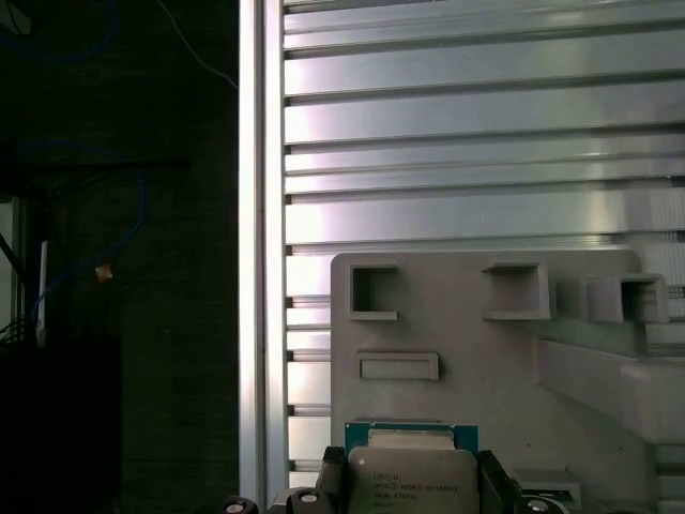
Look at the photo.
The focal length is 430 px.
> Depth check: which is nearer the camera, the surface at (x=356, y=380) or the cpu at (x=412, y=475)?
That's the cpu at (x=412, y=475).
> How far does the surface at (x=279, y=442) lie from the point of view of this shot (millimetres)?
The camera is 308 mm from the surface at (x=279, y=442).
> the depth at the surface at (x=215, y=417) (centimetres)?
That's 121.1 cm.
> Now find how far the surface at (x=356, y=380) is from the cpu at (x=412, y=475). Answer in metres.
Close to 0.172 m.
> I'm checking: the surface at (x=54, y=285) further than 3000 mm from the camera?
nope
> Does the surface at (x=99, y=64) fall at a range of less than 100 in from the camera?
yep
